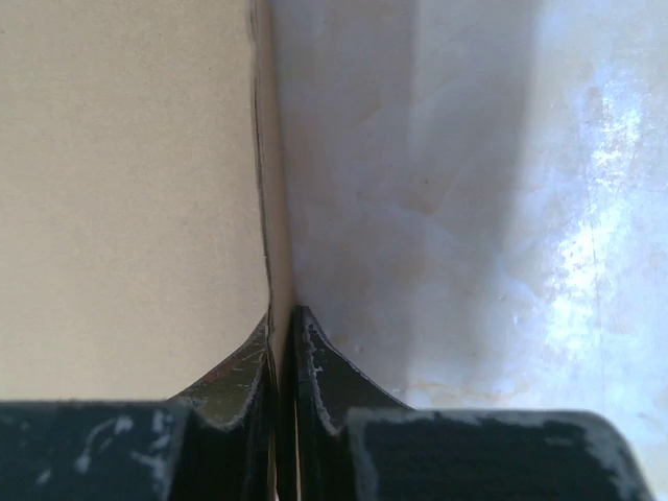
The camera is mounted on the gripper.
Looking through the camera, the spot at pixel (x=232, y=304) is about 16.1 centimetres away.
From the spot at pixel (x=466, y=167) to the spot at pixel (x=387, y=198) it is 2.2 centimetres.
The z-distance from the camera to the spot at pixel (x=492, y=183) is 11.8 centimetres.
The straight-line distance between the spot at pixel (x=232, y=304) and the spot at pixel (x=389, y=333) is 5.7 centimetres.
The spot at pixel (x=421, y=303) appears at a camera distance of 13.7 centimetres.
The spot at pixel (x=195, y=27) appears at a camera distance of 12.8 centimetres.
